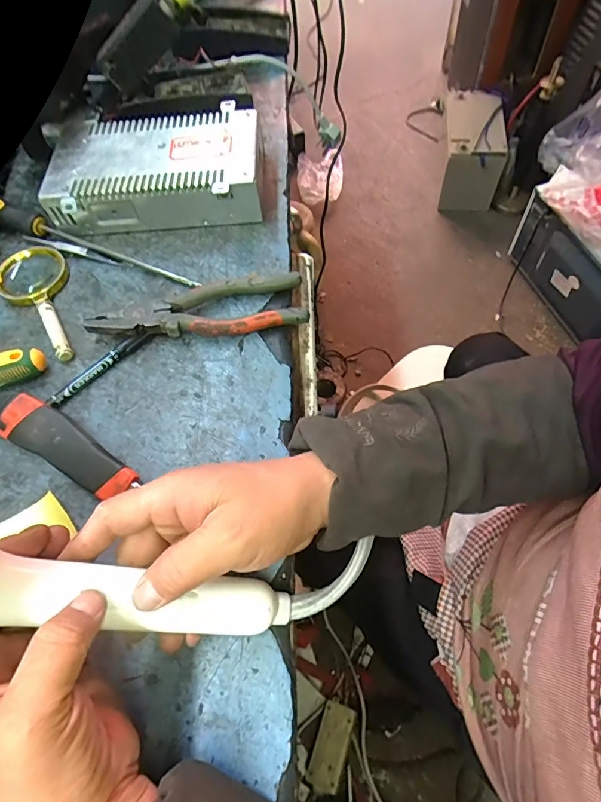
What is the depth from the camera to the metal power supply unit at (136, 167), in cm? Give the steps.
Opposite edges: (41, 182), (258, 166)
True size across the line of sight: about 23.0 cm
Size in pixels = sqrt((258 - 41)^2 + (182 - 166)^2) = 218 px
Focal length: about 460 px
Depth = focal length * true size / size in pixels = 460 * 23.0 / 218 = 48.5 cm
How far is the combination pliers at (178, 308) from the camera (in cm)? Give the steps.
Opposite edges: (83, 324), (301, 283)
True size across the line of sight: about 19.8 cm
Size in pixels = sqrt((301 - 83)^2 + (324 - 283)^2) = 222 px
Depth = focal length * true size / size in pixels = 460 * 19.8 / 222 = 41.0 cm
